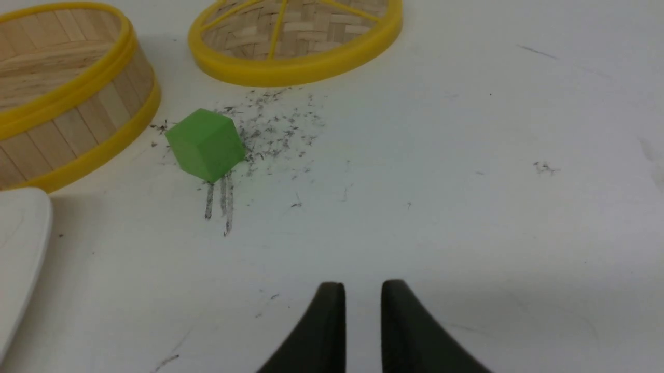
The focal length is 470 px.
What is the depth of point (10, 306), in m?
0.26
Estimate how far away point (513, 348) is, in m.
0.22
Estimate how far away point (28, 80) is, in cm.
43.2
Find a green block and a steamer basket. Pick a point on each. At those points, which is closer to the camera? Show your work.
Green block: at (204, 138), depth ≈ 31.7 cm
Steamer basket: at (266, 43), depth ≈ 43.5 cm
Depths: 31.7 < 43.5
Closer to the camera: green block
